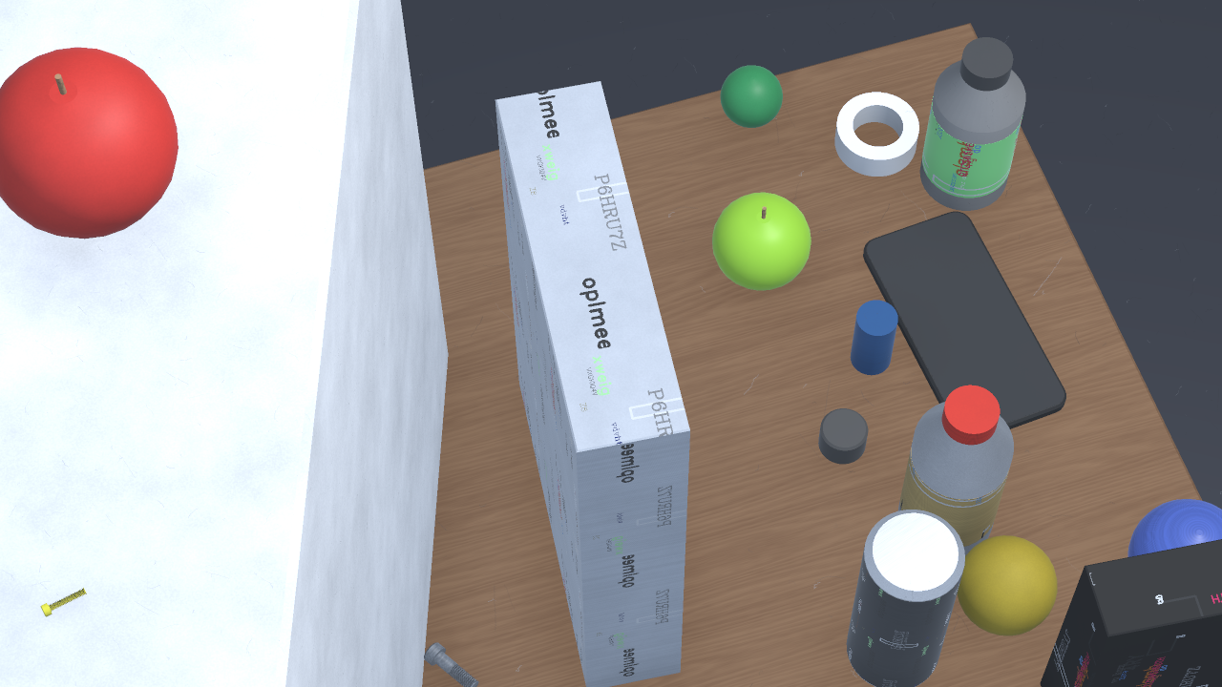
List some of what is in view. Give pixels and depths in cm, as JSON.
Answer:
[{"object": "box", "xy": [596, 383], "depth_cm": 116.6}, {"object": "ball", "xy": [1007, 586], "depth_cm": 137.9}]

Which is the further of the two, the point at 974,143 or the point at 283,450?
the point at 974,143

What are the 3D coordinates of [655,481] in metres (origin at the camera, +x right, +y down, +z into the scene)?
(0.021, 0.066, 1.192)

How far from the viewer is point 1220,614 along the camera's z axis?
125.4cm

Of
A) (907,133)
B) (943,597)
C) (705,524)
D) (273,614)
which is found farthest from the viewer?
(907,133)

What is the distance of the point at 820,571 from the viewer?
1.444 metres

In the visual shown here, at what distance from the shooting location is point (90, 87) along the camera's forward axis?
0.951m

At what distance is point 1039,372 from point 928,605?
0.249 metres

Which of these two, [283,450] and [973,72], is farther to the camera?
[973,72]

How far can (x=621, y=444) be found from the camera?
45.30 inches

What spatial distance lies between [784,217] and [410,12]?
111.4cm

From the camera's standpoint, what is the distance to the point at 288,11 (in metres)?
1.054

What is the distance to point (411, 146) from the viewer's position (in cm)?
128.0

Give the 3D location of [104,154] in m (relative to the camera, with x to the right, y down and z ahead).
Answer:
(-0.193, -0.072, 0.947)

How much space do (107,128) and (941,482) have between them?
1.918 ft

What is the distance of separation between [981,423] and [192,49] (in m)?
0.507

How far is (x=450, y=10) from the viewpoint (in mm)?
2539

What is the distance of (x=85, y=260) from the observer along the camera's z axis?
99.4 centimetres
